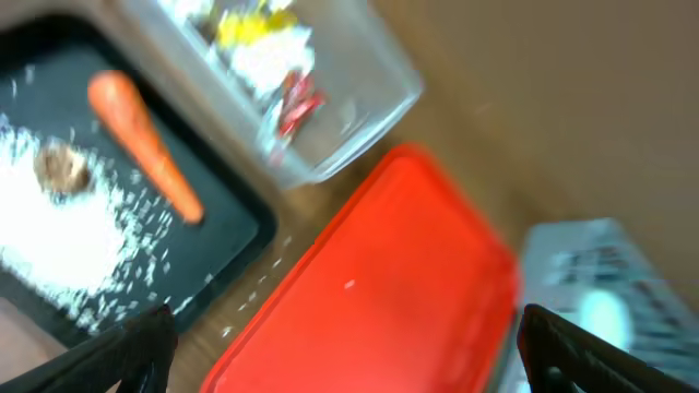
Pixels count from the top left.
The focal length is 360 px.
### Quick one: depth of the carrot at 143,142? Use mm. Roughly is fine.
The carrot at 143,142 sits about 312 millimetres away.

### Please report the distance between the lens and point 63,288. Use mm. Roughly is fine.
Point 63,288 sits about 285 millimetres away.

### Any idea how far the black tray at 236,236 is from the carrot at 143,142? Use mm. Roughly is fine.
They're about 121 millimetres apart.

### What distance is there between point 156,216 and point 229,62? Use mm. Roughly is fine.
About 178 millimetres.

### Depth reading at the black tray at 236,236? Use mm. Roughly is fine.
Roughly 360 millimetres from the viewpoint.

### distance from camera to point 44,254? Use mm. Roughly is fine.
I'd estimate 283 millimetres.

